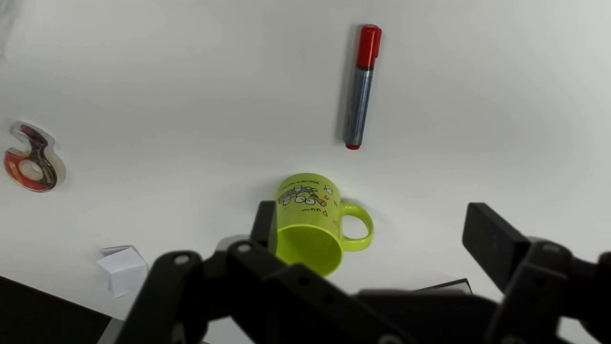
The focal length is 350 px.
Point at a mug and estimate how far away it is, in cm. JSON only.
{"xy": [310, 208], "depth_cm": 37.6}
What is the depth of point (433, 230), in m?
0.472
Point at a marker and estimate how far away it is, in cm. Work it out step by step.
Position in the image: (370, 30)
Edges: (352, 149), (372, 24)
Size in the image = sqrt((372 - 352)**2 + (149 - 24)**2) = 127 px
Physical size ~ 12.9 cm
Depth = focal length * physical size / size in the image = 350 * 12.9 / 127 = 35.6 cm
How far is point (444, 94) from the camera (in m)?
0.369
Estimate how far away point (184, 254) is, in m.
0.109
